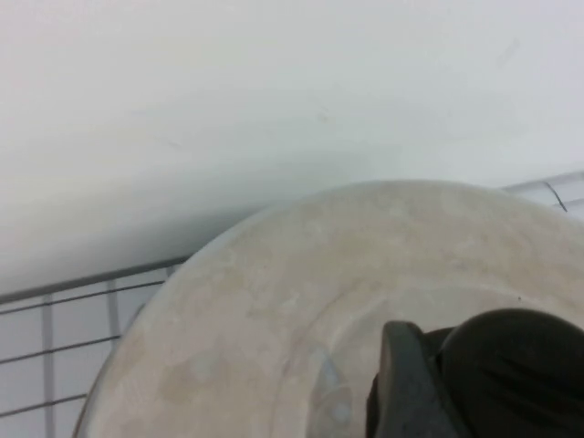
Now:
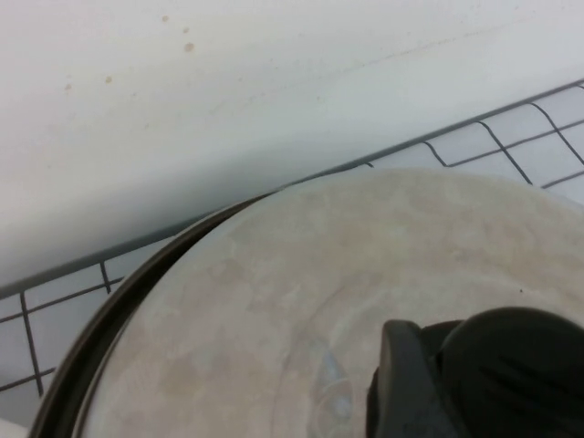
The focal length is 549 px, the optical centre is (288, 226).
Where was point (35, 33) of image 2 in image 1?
[232, 113]
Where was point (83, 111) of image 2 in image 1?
[242, 163]
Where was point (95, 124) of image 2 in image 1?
[246, 172]
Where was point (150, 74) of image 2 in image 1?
[289, 143]
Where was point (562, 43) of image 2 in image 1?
[578, 146]
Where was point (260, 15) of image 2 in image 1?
[366, 112]
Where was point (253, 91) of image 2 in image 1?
[351, 160]
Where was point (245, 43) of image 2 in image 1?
[353, 128]
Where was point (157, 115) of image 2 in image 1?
[285, 169]
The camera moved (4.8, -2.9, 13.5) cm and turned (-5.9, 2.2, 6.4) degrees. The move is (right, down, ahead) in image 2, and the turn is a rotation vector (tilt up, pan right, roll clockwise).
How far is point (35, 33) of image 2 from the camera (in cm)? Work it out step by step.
In image 1: (232, 113)
Lens distortion: small
Corrected for the turn = (232, 113) rotated by (5.9, -2.2, -6.4) degrees = (193, 60)
Disparity in x = 193 - 35 = 158 px
Pixels from centre = 193 - 288 = -95 px
Depth = (focal length * move right - pixels from centre * move ahead) / disparity = (549 * 4.8 - (-95) * 13.5) / 158 = (2635.2 - (-1282.5)) / 158 = 3917.7 / 158 = 24.8 cm
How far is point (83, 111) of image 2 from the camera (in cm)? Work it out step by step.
In image 1: (242, 163)
Lens distortion: small
Corrected for the turn = (242, 163) rotated by (5.9, -2.2, -6.4) degrees = (210, 111)
Disparity in x = 210 - 83 = 127 px
Pixels from centre = 210 - 288 = -78 px
Depth = (focal length * move right - pixels from centre * move ahead) / disparity = (549 * 4.8 - (-78) * 13.5) / 127 = (2635.2 - (-1053)) / 127 = 3688.2 / 127 = 29.0 cm
